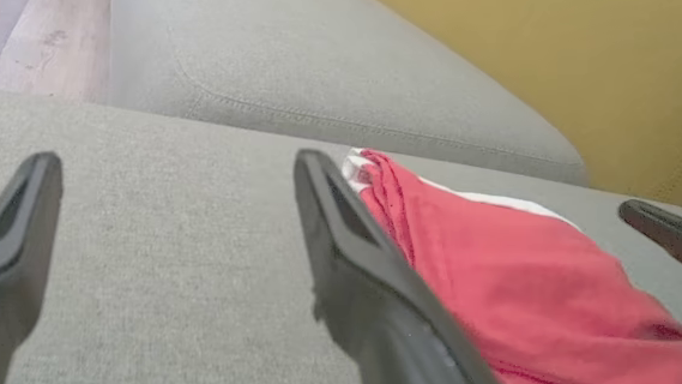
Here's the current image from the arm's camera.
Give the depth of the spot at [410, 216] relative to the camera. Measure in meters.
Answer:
0.293 meters
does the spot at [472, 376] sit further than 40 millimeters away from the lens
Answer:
Yes
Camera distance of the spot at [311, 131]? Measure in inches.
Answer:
25.0 inches
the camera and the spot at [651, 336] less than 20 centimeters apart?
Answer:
No
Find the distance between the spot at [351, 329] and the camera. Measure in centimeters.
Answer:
8.7 centimeters
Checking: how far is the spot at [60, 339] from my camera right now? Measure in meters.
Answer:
0.204 meters
